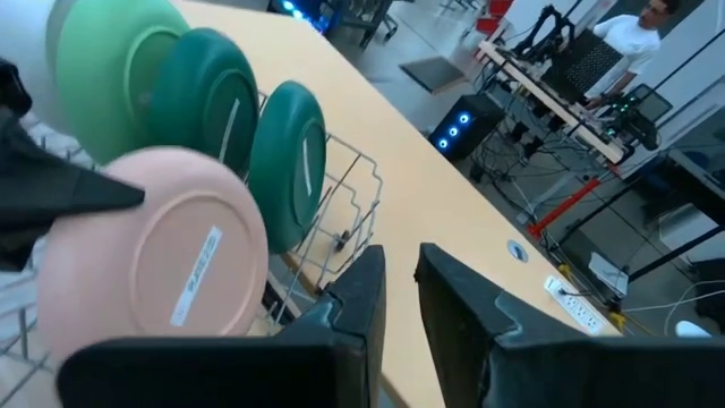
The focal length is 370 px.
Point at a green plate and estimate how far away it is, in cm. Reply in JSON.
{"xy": [290, 149], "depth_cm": 45.6}
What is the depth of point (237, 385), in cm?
3.4
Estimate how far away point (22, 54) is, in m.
0.40
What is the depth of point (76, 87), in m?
0.40
